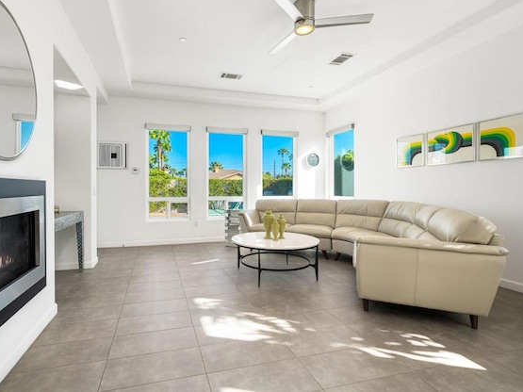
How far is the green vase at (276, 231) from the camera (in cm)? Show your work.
Edge pixels: (275, 219), (276, 240)
Real size ≈ 26.6 cm
Apparent size = sqrt((276 - 275)^2 + (240 - 219)^2) = 21 px
Focal length ≈ 290 px
Distance = focal length * real size / apparent size = 290 * 26.6 / 21 = 367.3 cm
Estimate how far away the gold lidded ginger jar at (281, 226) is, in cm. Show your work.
Edge pixels: (280, 214), (283, 239)
Real size ≈ 32.0 cm
Apparent size = sqrt((283 - 280)^2 + (239 - 214)^2) = 25 px
Distance = focal length * real size / apparent size = 290 * 32.0 / 25 = 371.2 cm
